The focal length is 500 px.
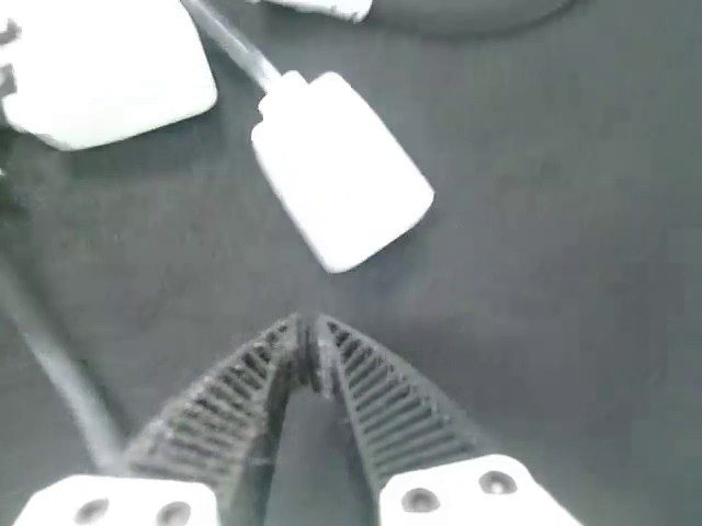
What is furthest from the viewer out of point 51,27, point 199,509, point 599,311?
point 599,311

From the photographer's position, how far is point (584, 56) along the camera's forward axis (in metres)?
0.167

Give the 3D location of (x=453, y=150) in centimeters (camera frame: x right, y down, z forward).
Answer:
(3.5, -3.4, 16.0)

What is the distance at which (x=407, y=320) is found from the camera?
15.1 cm

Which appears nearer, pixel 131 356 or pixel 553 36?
pixel 131 356

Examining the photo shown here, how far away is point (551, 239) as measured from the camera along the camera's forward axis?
6.20 inches

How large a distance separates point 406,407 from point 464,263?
2.77 inches

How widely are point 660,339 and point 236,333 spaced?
13.0 cm

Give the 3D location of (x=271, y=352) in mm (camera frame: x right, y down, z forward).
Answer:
(-16, 22, 111)

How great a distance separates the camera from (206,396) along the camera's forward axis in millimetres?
96

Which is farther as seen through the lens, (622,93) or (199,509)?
(622,93)

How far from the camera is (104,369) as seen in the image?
0.144 meters

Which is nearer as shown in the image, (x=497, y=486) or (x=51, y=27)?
(x=497, y=486)

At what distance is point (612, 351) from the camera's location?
0.503 ft

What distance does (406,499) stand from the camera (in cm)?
7.4

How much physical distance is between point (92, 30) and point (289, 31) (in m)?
0.059

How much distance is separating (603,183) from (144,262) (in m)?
0.146

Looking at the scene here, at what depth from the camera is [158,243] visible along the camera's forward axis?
0.150 m

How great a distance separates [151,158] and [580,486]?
16.2 centimetres

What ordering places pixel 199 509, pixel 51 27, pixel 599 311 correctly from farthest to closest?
1. pixel 599 311
2. pixel 51 27
3. pixel 199 509

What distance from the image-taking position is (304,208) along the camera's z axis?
0.134 meters

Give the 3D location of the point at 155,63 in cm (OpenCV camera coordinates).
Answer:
(-5.0, -5.1, 13.1)

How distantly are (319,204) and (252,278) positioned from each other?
0.034m
